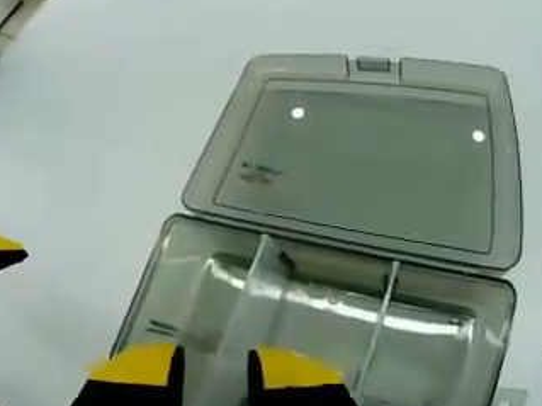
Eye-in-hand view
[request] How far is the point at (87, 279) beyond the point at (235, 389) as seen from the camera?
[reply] The point at (87, 279) is 6.4 centimetres farther back.
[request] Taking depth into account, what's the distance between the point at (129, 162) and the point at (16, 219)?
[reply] 14.5 centimetres
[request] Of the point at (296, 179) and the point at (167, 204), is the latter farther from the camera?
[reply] yes
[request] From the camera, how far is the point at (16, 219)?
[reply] Depth: 28.3 centimetres.
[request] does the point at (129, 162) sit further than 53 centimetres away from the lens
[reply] no
